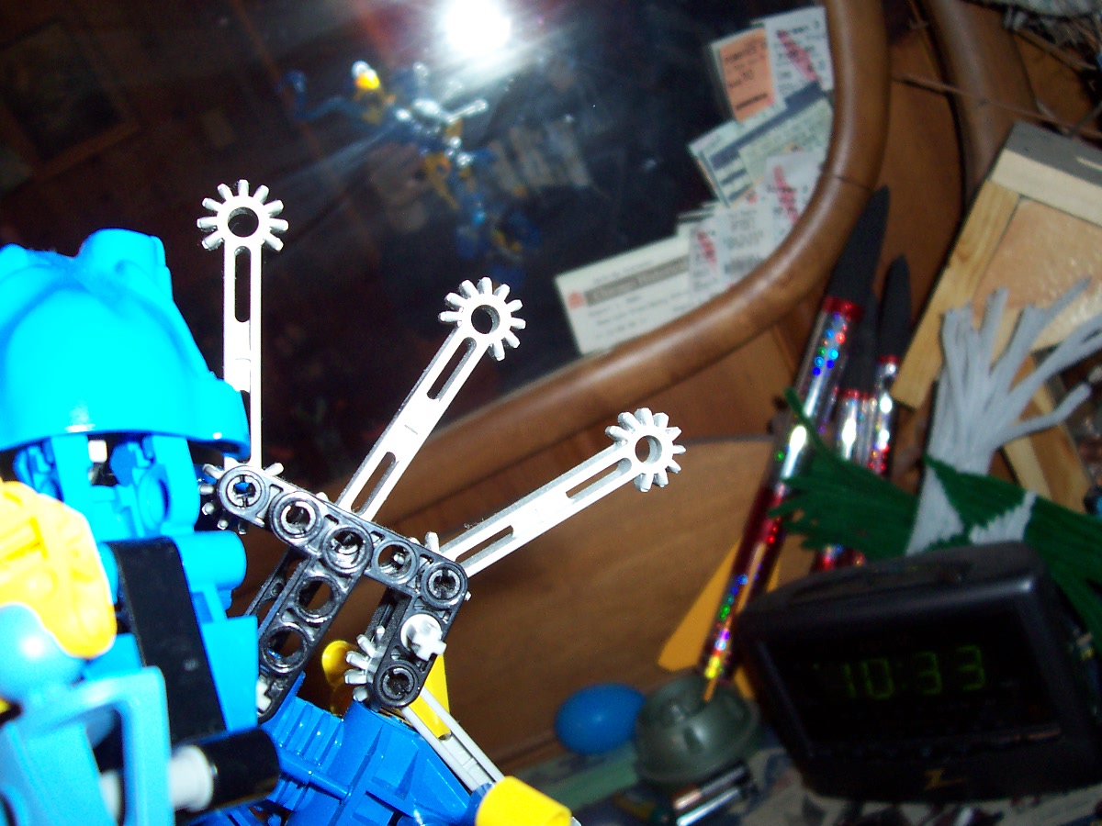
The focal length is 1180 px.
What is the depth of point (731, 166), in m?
0.691
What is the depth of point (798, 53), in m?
0.676
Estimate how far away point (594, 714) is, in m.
0.733
